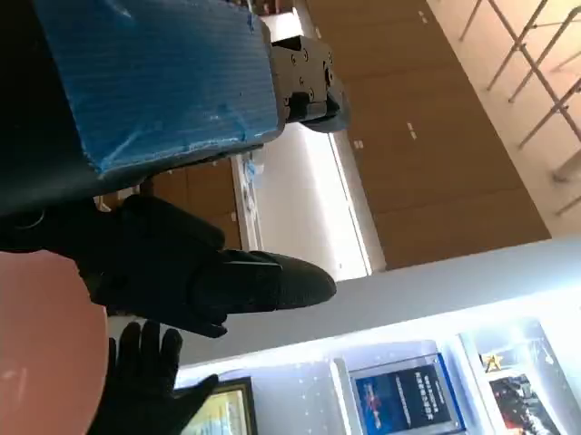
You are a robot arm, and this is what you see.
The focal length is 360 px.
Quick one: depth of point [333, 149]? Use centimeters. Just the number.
214.1
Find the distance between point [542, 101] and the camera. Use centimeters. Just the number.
248.8
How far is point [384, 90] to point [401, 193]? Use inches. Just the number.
29.4
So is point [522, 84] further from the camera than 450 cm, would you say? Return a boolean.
False
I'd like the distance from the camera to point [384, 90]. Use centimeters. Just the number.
222.7
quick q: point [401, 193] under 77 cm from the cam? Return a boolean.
False
